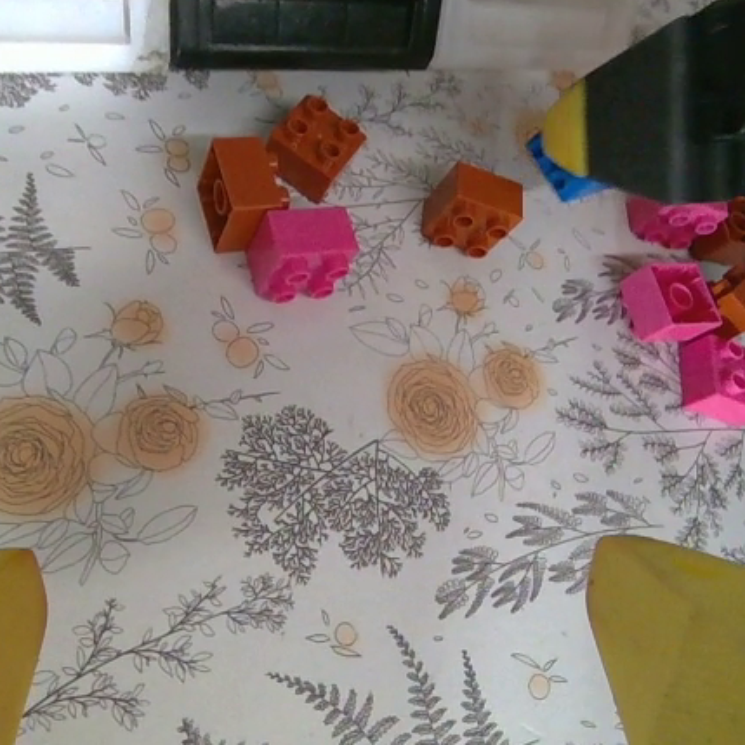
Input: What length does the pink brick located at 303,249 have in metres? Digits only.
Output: 0.042
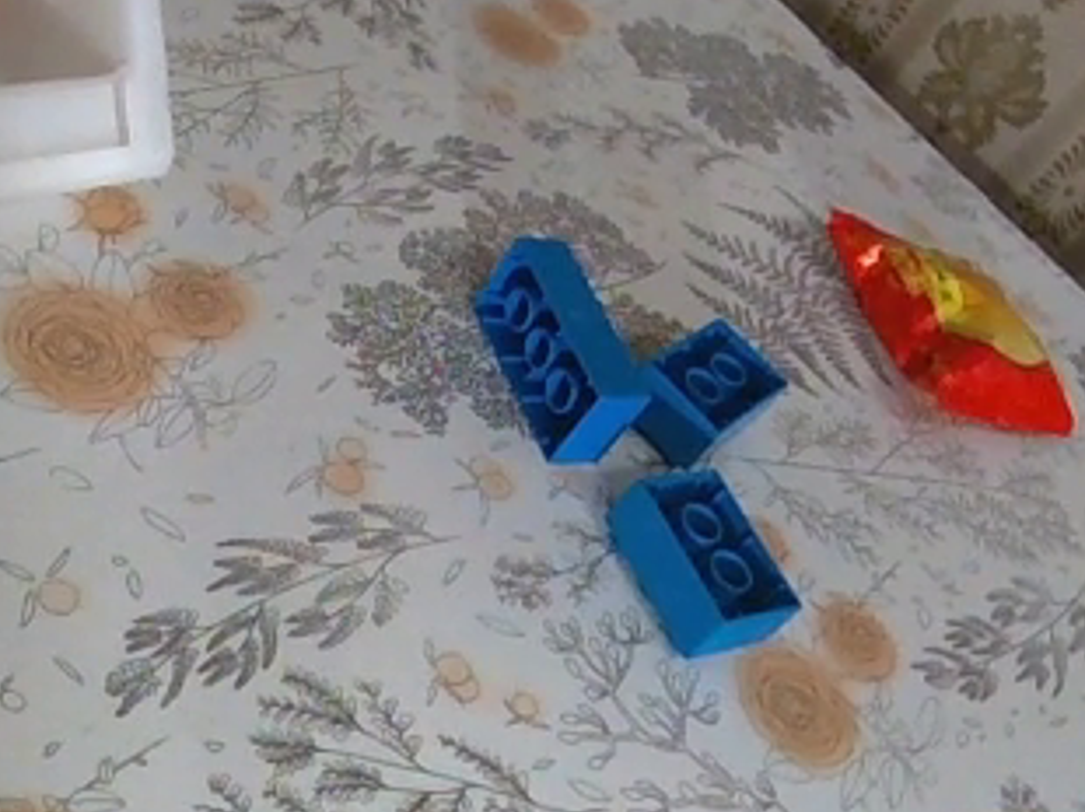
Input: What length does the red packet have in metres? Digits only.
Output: 0.117
